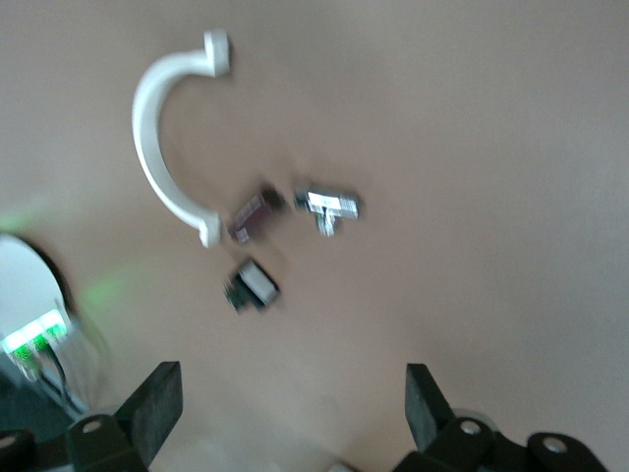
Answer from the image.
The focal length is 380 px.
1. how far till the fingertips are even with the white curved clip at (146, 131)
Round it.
Approx. 23 centimeters.
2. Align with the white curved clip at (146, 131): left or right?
Left, I think.
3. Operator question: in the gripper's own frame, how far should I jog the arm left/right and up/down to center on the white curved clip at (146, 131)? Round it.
The gripper should go 16 centimeters to the left and 15 centimeters up.
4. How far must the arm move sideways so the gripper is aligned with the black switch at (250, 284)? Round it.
Approximately 6 centimeters to the left.
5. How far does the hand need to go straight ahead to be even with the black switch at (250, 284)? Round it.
That'd be 24 centimeters.
